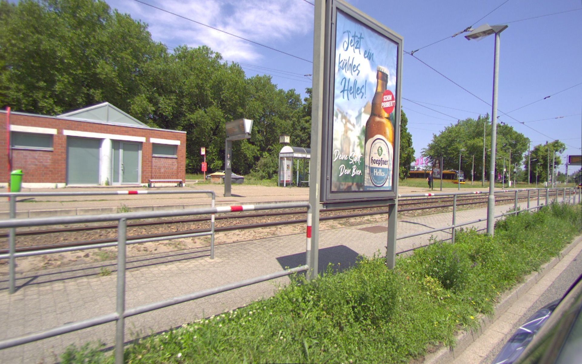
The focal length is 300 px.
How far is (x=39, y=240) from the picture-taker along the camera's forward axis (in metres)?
5.72

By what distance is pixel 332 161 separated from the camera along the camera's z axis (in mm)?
2877

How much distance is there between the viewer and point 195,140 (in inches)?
2072

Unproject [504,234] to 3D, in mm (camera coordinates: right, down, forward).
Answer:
(4283, 1062, 5917)

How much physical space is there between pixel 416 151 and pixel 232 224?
61.4 m

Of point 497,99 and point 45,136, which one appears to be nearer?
point 497,99

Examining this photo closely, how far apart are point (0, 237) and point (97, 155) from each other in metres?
11.3

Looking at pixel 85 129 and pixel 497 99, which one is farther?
pixel 85 129

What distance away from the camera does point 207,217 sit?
8.48 meters

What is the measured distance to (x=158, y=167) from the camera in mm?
17721

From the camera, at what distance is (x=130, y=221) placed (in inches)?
324

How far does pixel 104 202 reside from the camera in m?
9.75

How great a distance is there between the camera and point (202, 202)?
10770 millimetres

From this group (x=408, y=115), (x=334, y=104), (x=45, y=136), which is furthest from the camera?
(x=408, y=115)

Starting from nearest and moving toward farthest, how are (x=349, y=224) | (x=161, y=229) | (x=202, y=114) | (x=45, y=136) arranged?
(x=161, y=229)
(x=349, y=224)
(x=45, y=136)
(x=202, y=114)

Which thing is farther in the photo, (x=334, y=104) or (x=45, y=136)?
(x=45, y=136)

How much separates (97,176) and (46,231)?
433 inches

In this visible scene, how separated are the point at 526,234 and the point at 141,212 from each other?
9.84 m

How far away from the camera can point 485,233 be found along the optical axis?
6.25 metres

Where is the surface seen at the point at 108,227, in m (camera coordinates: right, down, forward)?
(-4.12, 1.08, 6.96)

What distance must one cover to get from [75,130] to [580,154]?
34568 mm

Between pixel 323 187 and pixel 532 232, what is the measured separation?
6.14m

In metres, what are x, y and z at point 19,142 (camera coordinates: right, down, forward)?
(-12.36, -1.60, 13.92)
